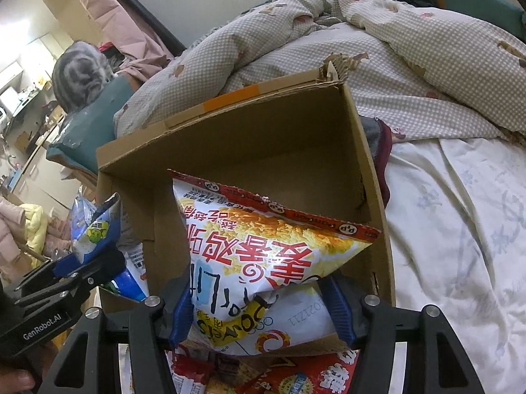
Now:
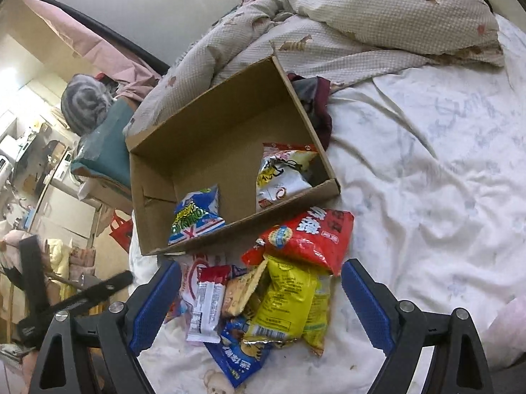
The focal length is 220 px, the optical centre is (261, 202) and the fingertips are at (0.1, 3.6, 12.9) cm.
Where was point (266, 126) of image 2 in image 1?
[298, 174]
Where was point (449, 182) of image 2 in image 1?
[495, 321]
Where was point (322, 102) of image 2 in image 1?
[384, 162]
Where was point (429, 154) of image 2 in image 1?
[489, 281]
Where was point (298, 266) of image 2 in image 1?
out of view
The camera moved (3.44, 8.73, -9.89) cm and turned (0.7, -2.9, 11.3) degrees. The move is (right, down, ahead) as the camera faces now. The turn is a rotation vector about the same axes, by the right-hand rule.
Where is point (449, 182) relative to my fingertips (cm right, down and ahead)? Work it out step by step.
Match in image 1: (495, 321)
Lens distortion: too large to triangulate
Depth by eye ≈ 17.2 cm
Right of the camera ≈ 20.3 cm
Down from the camera ≈ -2.1 cm
Offset = (right, down, depth) − fingertips = (20.3, -2.1, 17.2) − (0.1, 3.6, 12.9) = (20.2, -5.7, 4.3) cm
Would closing now pinch that exact spot? no
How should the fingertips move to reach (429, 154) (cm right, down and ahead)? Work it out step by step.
Match in image 1: (489, 281)
Lens distortion: too large to triangulate
Depth by eye ≈ 19.4 cm
Right of the camera ≈ 19.4 cm
Down from the camera ≈ -5.5 cm
Offset = (right, down, depth) − fingertips = (19.4, -5.5, 19.4) − (0.1, 3.6, 12.9) = (19.3, -9.1, 6.5) cm
Would closing now pinch that exact spot? no
